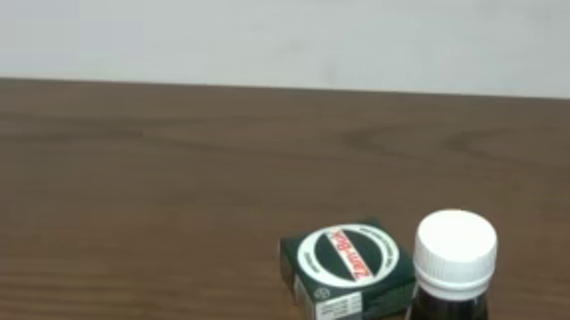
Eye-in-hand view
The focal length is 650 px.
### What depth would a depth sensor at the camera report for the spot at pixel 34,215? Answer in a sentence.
It's roughly 46.2 cm from the lens.

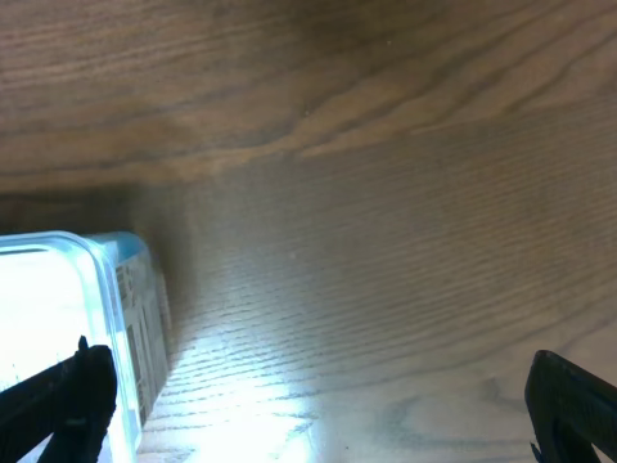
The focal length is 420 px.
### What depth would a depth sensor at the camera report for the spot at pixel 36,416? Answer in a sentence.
It's roughly 7.1 cm from the lens.

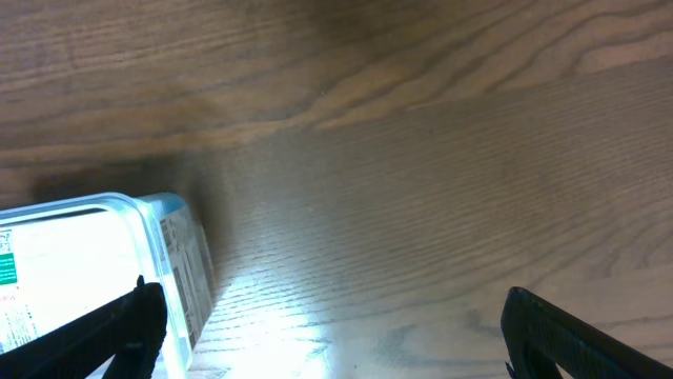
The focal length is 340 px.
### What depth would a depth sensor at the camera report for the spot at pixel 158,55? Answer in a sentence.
It's roughly 26.1 cm from the lens.

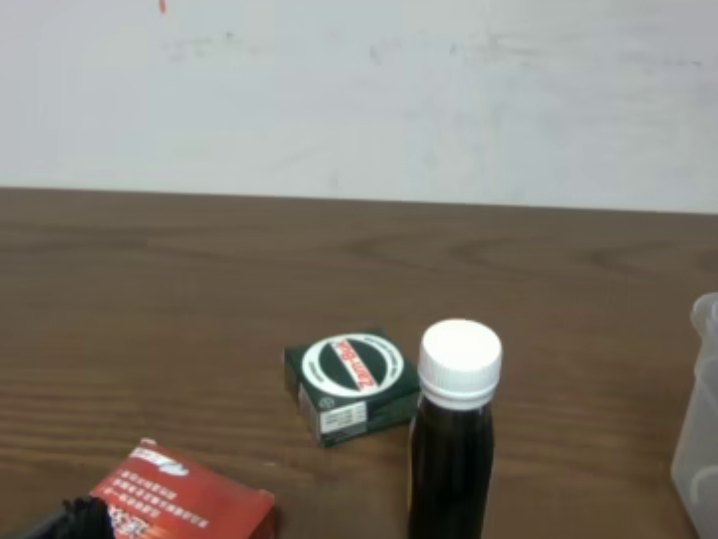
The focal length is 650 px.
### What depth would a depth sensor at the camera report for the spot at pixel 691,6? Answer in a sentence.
It's roughly 51.7 cm from the lens.

